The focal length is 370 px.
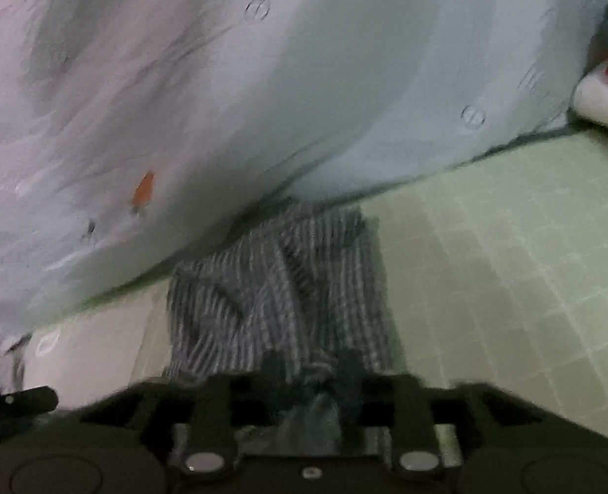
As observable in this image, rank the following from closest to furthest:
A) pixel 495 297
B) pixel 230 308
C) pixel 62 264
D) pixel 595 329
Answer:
pixel 595 329
pixel 495 297
pixel 230 308
pixel 62 264

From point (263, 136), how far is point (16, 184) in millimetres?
420

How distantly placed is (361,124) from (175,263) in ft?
1.11

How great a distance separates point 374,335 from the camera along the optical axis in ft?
0.94

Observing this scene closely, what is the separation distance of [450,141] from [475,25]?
0.496ft

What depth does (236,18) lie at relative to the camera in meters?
0.33

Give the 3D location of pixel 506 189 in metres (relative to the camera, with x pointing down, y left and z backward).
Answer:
(-0.071, -0.239, -0.383)

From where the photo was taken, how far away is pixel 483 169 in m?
0.43

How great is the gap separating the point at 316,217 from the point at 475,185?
20.1cm

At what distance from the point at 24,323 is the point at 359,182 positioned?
30.52 inches

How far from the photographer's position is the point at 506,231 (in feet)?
1.10

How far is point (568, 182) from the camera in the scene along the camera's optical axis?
34.5 cm

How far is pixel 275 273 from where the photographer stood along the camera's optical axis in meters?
0.38

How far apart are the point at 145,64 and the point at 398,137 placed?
0.32 m

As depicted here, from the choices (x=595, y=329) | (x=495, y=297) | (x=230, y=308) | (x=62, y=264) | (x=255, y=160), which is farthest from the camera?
(x=62, y=264)

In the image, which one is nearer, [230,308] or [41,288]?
[230,308]

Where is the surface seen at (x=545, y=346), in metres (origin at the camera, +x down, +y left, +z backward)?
(0.074, -0.183, -0.226)

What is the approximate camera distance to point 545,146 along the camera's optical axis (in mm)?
409

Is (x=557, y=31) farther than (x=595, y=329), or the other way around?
(x=557, y=31)

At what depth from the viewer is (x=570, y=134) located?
400 millimetres

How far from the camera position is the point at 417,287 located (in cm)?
33.5

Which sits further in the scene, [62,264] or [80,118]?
[62,264]

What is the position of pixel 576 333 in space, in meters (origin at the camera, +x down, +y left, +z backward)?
(0.064, -0.210, -0.219)
